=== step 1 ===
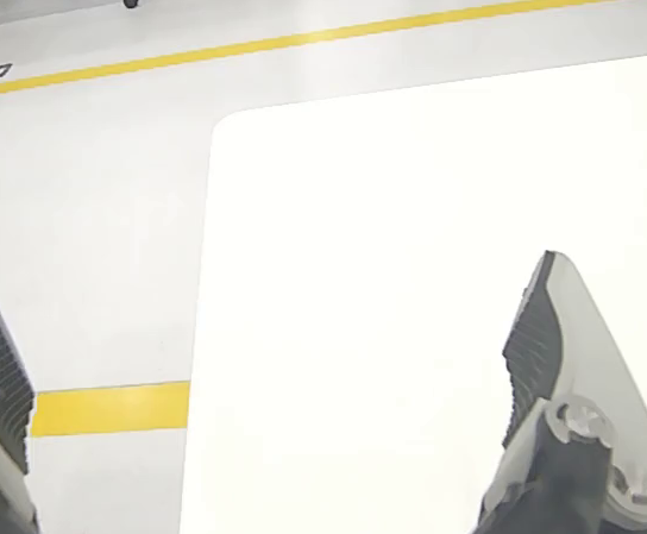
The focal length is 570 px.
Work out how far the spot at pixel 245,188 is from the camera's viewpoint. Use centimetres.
43.1 centimetres
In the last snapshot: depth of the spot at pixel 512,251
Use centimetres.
37.2 centimetres
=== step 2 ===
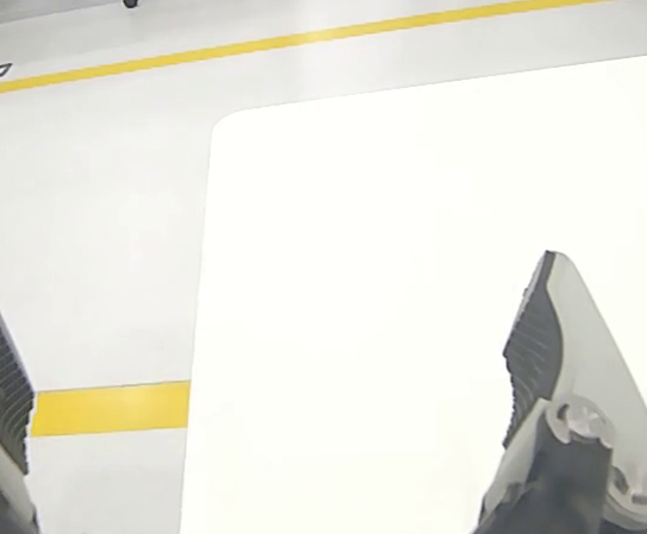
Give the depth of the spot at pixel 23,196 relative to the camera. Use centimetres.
168.6 centimetres
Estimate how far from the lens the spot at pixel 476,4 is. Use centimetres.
219.4 centimetres
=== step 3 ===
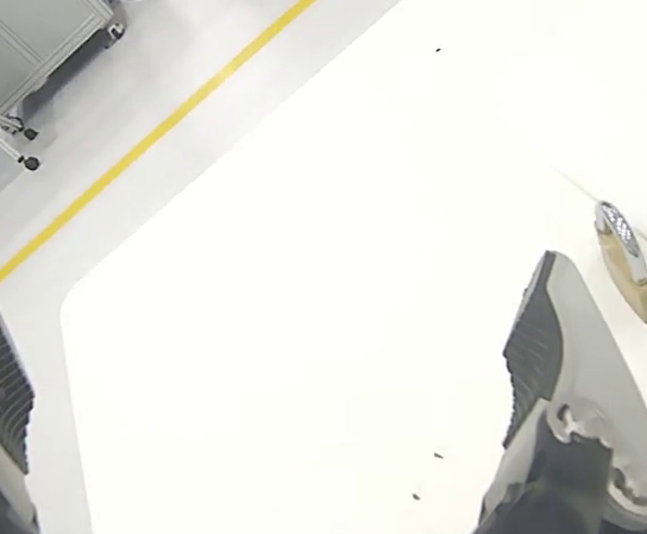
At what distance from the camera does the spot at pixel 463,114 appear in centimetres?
41.2 centimetres
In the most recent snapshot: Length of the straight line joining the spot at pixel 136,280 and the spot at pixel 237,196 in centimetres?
11.9 centimetres
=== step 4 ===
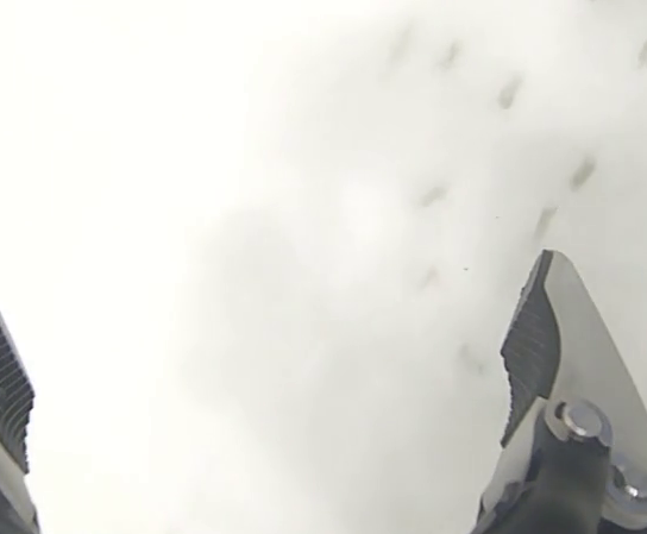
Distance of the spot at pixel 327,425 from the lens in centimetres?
16.3 centimetres
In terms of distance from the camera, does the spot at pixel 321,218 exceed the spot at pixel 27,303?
no
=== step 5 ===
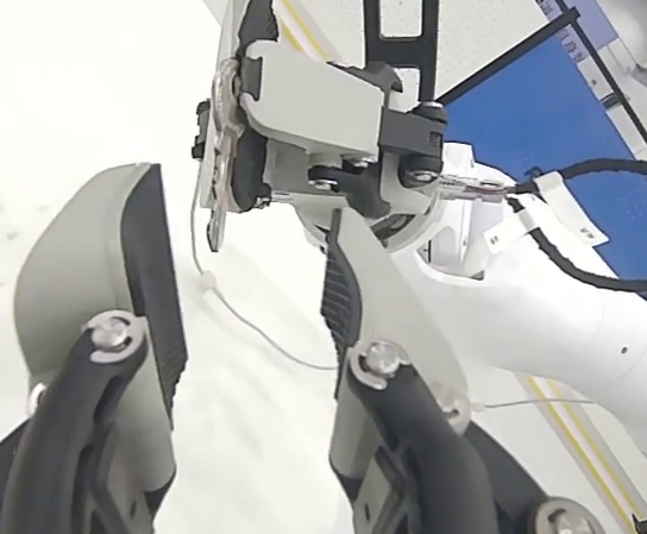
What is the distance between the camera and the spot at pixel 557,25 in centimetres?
279.4 centimetres
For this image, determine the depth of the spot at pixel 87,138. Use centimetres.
38.4 centimetres
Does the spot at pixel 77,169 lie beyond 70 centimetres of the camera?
no
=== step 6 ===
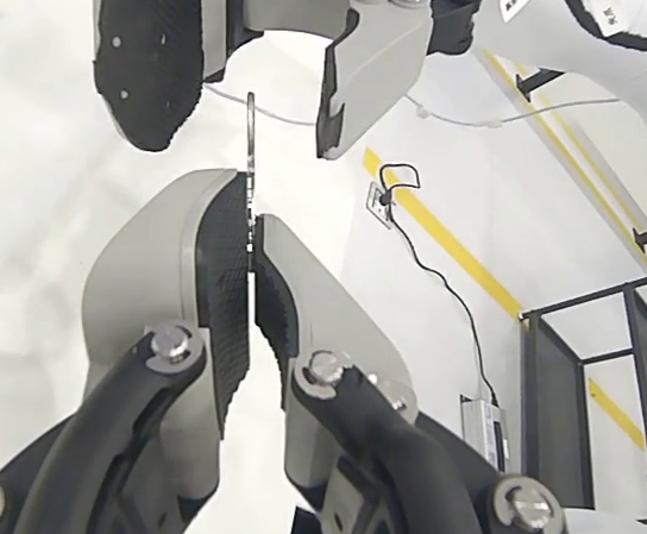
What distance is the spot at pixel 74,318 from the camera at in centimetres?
26.4 centimetres
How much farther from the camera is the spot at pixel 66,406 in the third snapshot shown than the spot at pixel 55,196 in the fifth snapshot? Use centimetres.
131.3 centimetres
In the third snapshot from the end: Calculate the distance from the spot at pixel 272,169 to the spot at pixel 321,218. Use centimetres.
2.2 centimetres
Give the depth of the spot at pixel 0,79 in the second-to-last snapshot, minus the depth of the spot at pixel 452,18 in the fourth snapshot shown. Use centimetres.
19.4 centimetres
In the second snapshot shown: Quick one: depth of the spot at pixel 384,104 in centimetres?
48.3 centimetres
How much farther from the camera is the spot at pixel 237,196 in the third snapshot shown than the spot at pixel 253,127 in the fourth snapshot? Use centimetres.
31.9 centimetres
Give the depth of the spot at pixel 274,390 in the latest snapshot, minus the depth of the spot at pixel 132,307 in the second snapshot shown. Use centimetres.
-99.7 centimetres
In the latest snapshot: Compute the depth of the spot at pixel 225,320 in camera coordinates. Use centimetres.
11.1 centimetres
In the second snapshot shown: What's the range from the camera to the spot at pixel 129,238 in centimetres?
151.9 centimetres
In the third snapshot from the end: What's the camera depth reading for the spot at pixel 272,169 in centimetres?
16.7 centimetres
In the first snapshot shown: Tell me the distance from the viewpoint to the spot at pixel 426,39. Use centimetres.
204.9 centimetres
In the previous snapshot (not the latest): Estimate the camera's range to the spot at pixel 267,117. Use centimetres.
13.3 centimetres
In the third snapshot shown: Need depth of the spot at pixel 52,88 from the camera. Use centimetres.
318.3 centimetres
